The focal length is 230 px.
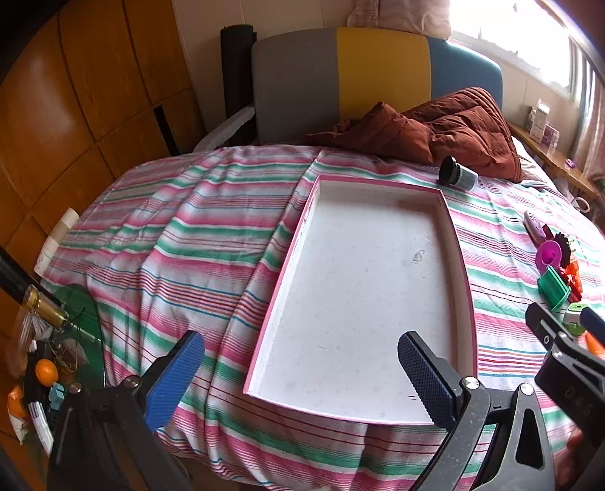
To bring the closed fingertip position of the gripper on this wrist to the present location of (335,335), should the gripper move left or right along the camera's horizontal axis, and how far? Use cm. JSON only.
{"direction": "right", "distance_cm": 3.3}

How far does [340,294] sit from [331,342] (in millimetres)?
52

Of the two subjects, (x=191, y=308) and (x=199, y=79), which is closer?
(x=191, y=308)

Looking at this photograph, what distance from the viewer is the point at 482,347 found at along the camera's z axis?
17.4cm

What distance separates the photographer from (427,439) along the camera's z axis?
133 millimetres

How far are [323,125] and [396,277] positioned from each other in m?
0.874

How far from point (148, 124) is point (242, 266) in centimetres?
109.1

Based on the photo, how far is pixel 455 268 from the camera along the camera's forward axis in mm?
216

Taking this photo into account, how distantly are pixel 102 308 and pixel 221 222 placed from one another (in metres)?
0.237

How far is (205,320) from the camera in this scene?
0.236 meters

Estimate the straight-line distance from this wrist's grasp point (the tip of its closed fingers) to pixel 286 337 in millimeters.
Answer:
91

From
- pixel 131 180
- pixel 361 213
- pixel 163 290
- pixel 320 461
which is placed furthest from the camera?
pixel 131 180

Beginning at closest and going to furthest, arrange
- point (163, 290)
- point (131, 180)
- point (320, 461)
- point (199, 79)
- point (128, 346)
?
point (320, 461), point (128, 346), point (163, 290), point (131, 180), point (199, 79)

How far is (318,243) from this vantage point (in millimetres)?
281

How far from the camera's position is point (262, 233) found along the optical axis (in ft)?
1.016

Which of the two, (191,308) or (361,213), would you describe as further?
(361,213)

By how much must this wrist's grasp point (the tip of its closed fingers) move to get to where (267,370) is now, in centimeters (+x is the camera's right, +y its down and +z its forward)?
(-2.9, 6.3, 6.3)

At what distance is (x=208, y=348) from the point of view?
21.3 cm

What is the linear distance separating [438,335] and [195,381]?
9.56 inches

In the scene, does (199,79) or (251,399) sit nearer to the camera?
(251,399)

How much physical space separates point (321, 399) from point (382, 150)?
0.428 meters

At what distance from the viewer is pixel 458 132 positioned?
35.7 cm

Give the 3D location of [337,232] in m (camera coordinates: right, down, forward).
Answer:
(0.048, -0.040, 0.290)

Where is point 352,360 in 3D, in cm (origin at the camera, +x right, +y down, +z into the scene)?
(4.7, 8.7, 19.1)

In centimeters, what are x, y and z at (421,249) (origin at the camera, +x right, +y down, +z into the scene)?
(14.8, -1.7, 25.8)

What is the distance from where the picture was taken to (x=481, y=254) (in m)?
0.248

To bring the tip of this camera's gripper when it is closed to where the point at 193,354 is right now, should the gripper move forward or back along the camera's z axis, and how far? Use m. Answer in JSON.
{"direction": "back", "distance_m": 0.034}
